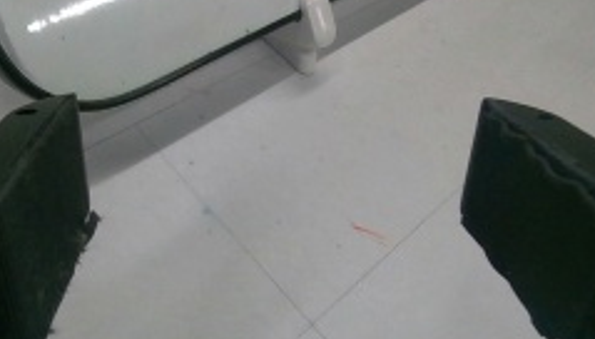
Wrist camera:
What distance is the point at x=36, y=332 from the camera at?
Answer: 7.8 cm
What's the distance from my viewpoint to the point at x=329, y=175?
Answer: 20.5 cm
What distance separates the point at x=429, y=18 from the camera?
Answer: 28.2 cm
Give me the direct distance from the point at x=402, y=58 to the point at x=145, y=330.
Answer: 17.1 cm
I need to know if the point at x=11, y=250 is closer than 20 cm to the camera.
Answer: yes
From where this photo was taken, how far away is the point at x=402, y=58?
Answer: 25.8 cm
